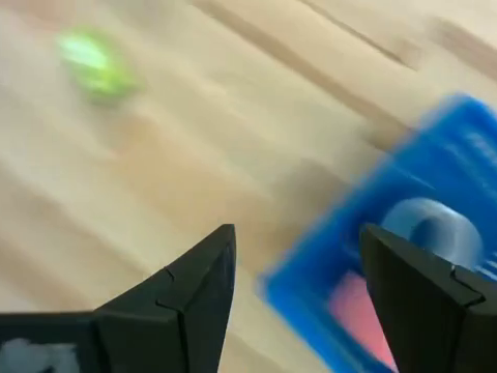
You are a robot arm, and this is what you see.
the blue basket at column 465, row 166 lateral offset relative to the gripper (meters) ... right by 0.12
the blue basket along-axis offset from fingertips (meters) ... 0.12
